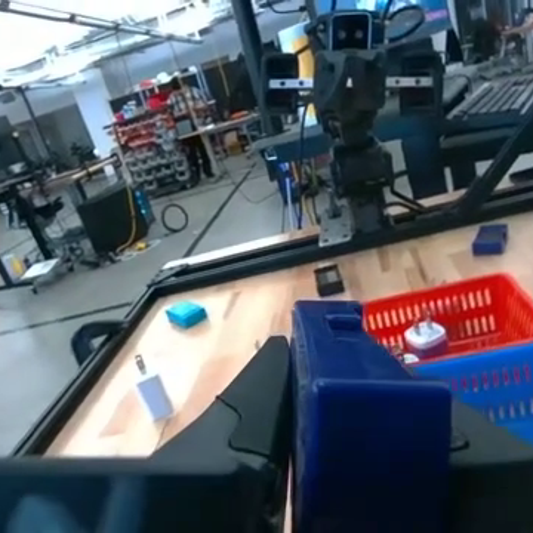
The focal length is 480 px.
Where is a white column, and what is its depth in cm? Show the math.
Pixel: (91, 94)
Endpoints: (84, 73), (110, 151)
Span in the image = √((110 - 84)² + (151 - 73)²) = 82 px
Physical span ≈ 77.5 cm
Depth = focal length · physical span / span in the image = 480 · 77.5 / 82 = 453.7 cm
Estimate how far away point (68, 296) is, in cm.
360.0
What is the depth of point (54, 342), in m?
2.93
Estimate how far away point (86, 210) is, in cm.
385.3
